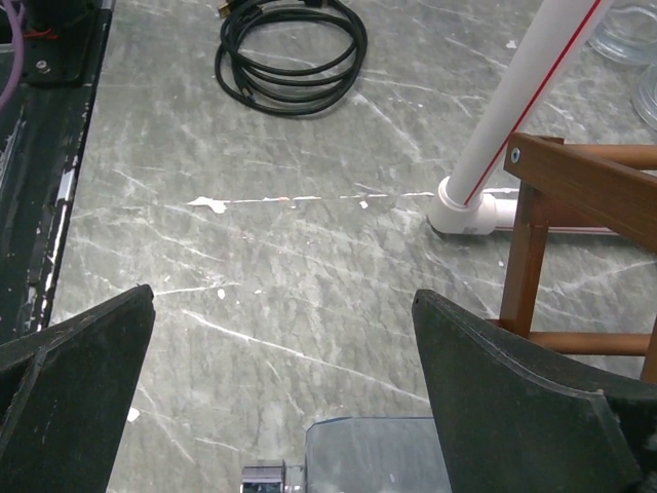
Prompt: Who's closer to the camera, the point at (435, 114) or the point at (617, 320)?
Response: The point at (617, 320).

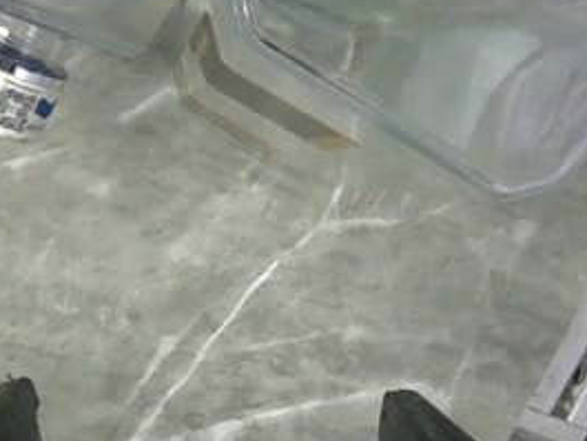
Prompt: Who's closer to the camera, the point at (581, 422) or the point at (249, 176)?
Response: The point at (249, 176).

